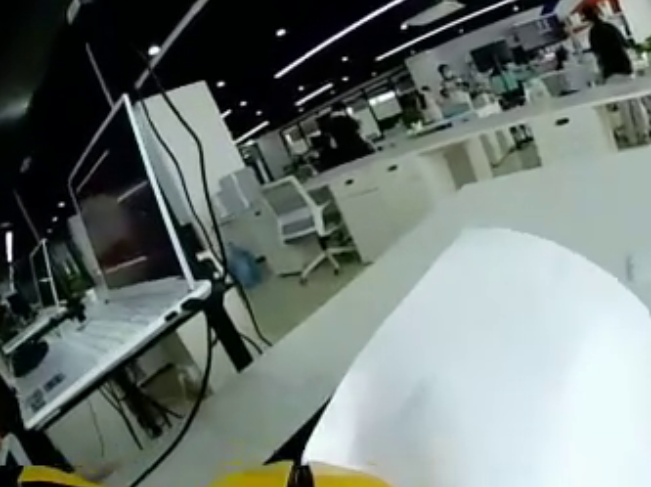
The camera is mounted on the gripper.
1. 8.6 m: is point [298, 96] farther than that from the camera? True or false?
False
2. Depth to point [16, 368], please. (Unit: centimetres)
48.2 cm, roughly.
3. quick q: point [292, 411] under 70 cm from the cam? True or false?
True
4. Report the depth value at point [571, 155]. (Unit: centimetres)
Around 191.4 cm.
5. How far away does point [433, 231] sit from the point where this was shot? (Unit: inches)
Maybe 30.3 in.
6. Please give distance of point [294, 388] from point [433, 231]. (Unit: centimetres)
It comes to 45.5 cm.
